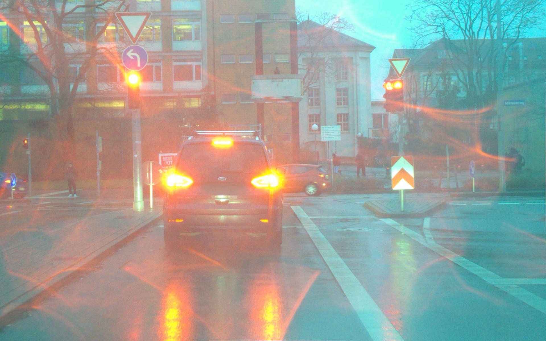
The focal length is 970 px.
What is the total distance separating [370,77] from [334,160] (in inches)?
81.0

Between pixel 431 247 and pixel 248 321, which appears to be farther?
pixel 431 247

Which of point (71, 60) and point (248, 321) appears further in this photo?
point (71, 60)

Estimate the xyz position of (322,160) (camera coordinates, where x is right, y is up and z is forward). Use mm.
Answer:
(1163, 148, 22297)

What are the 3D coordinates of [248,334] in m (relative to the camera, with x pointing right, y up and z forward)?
(-0.33, -2.45, 14.31)

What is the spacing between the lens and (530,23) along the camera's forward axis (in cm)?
2133

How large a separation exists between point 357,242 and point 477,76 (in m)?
4.59

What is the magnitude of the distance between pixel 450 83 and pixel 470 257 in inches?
154

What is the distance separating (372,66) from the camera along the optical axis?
83.1 ft

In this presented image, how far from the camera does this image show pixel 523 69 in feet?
71.0

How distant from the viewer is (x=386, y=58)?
22081 mm

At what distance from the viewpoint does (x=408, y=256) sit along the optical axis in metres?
22.1

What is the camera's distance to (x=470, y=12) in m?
21.7

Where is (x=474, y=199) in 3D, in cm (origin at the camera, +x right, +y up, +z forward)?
(457, -73, 2185)

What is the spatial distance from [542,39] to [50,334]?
52.7ft

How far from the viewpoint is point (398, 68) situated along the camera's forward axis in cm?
2513

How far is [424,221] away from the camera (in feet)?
72.5

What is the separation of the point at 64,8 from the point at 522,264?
11.7m

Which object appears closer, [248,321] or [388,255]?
[248,321]

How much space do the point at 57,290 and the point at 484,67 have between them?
46.5ft

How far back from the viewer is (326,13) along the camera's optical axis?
25.2m
